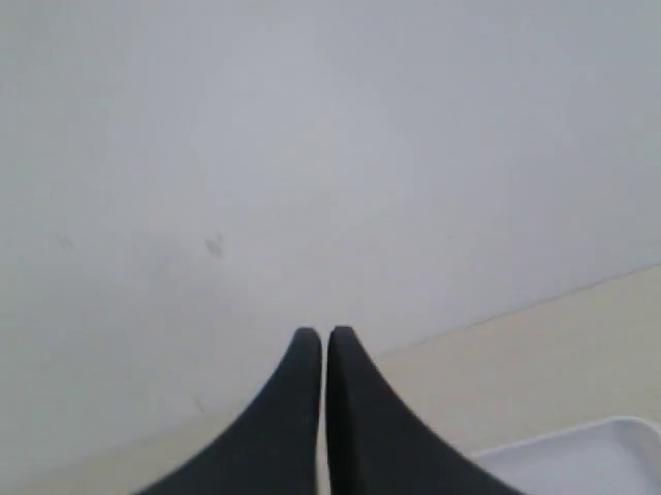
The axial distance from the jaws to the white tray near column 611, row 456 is 8.2 in.
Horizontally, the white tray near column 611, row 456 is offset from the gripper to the right.
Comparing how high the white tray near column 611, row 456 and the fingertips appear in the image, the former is lower.
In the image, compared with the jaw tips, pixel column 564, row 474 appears lower.
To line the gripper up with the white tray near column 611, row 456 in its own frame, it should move 8.8 in right and 9.3 in down.
